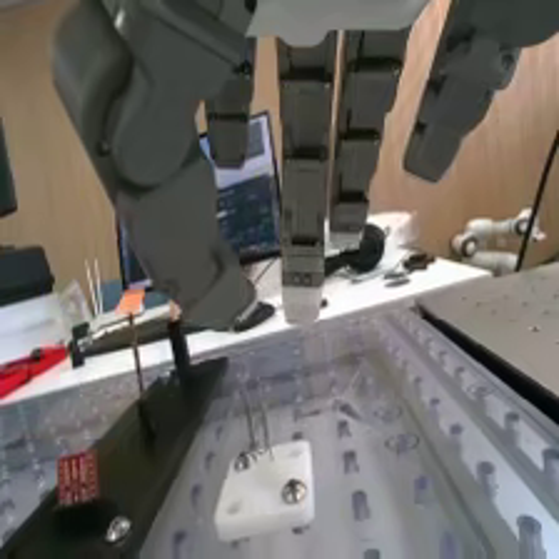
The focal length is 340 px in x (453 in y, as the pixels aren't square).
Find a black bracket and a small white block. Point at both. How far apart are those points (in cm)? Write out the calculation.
Black bracket: pixel (163, 430), depth ~ 21.2 cm
Small white block: pixel (260, 497), depth ~ 13.7 cm
Gap across the image ~ 6.6 cm
Depth gap = 21.2 - 13.7 = 7.5 cm
Straight-line distance = sqrt(gap across the image**2 + depth gap**2) = sqrt(6.6**2 + 7.5**2) = 10.0 cm
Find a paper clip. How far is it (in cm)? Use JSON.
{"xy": [265, 427], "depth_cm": 20.2}
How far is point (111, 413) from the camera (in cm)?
28.7
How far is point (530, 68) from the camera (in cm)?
248.6
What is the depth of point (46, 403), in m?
0.358
